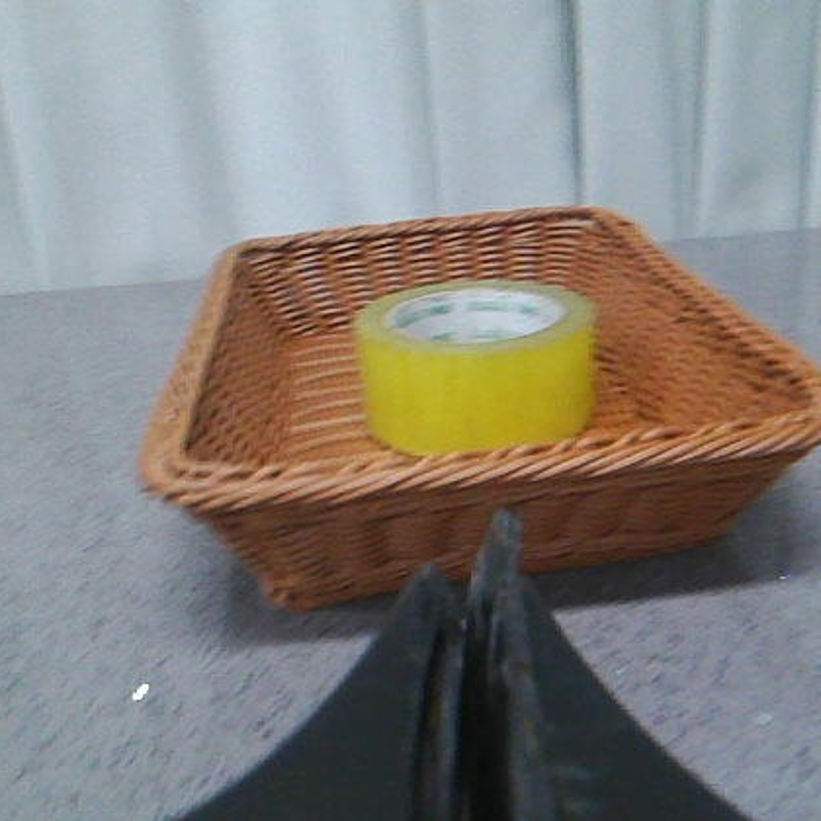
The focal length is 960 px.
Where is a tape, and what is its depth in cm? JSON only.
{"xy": [470, 362], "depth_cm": 39.2}
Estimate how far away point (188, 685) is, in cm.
31.0
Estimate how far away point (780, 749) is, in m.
0.270
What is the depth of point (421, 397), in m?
0.404
